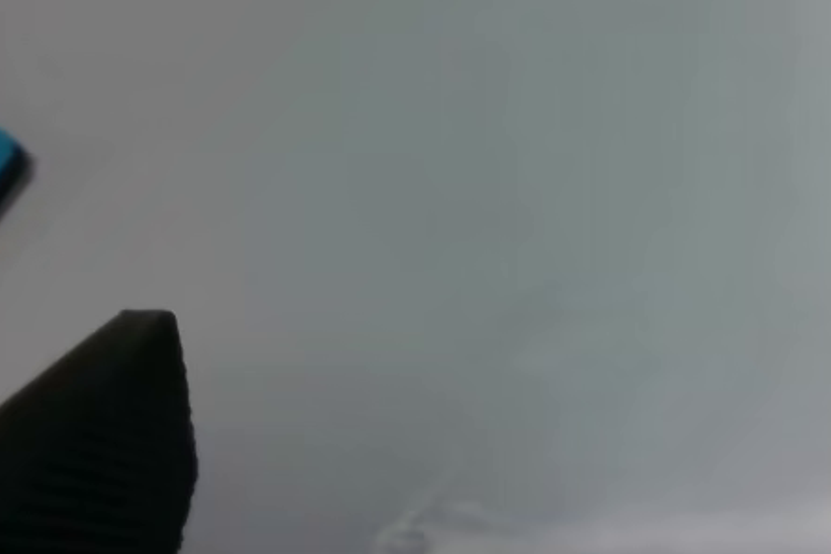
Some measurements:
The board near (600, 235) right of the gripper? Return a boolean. true
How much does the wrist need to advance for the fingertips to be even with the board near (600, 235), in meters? The board near (600, 235) is 0.261 meters ahead.
